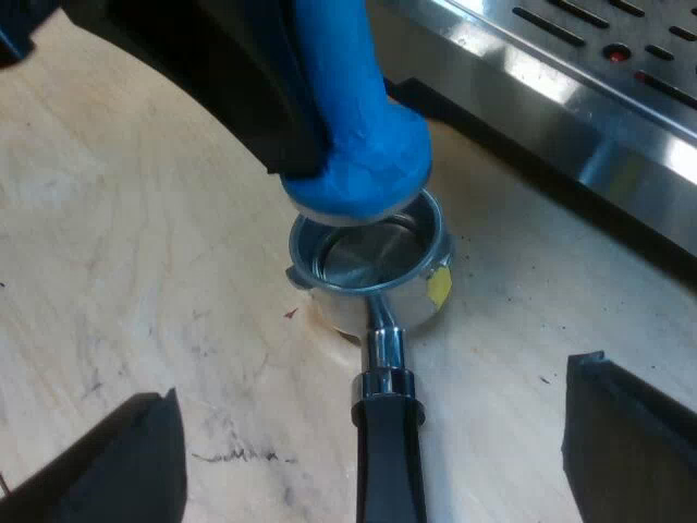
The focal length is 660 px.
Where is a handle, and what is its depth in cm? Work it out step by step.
Location: (388, 420)
Opposite edges: (358, 459), (419, 458)
Apparent size = √((419 − 358)² + (459 − 458)²) = 61 px
Physical size ≈ 2.0 cm
Distance = focal length × physical size / apparent size = 660 × 2.0 / 61 = 21.6 cm
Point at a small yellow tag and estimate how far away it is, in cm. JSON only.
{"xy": [439, 282], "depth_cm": 24.5}
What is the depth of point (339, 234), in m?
0.27
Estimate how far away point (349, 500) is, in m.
0.23
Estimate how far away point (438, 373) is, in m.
0.26
